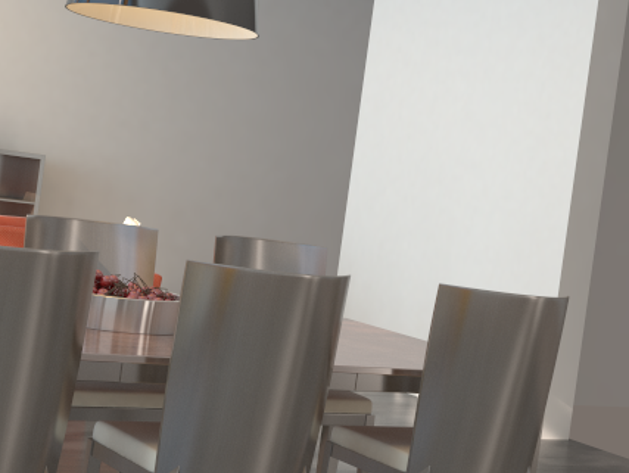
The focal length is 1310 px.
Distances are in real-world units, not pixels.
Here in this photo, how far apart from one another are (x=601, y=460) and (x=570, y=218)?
1.30 metres

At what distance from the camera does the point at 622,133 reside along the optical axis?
8.55 metres

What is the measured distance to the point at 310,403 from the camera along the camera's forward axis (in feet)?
11.0

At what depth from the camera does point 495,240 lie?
7529 mm

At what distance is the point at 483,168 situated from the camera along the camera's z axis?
7686 mm

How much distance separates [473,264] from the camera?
7683mm

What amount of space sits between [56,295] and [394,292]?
18.2ft

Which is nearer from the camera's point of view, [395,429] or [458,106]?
[395,429]

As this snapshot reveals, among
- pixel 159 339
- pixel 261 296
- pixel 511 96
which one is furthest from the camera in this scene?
pixel 511 96

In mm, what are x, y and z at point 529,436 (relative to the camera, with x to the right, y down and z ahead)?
(618, 575, 3738)

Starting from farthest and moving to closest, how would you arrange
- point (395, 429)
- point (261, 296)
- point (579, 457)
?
point (579, 457) > point (395, 429) > point (261, 296)

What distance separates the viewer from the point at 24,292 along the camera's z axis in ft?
9.39

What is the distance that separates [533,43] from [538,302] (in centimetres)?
407

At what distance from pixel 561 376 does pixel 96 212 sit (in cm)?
576

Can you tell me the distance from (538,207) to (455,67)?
124 cm

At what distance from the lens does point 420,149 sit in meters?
8.26

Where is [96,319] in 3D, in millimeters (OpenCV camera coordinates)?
(-601, 227, 3643)

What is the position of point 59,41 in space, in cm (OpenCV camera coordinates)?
(-221, -169, 1141)

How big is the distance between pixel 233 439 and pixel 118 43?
29.1 feet

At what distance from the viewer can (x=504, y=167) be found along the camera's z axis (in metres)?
7.52

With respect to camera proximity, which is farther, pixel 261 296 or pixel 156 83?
pixel 156 83

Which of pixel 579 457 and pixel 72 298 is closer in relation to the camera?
pixel 72 298

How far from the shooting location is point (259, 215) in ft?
41.3
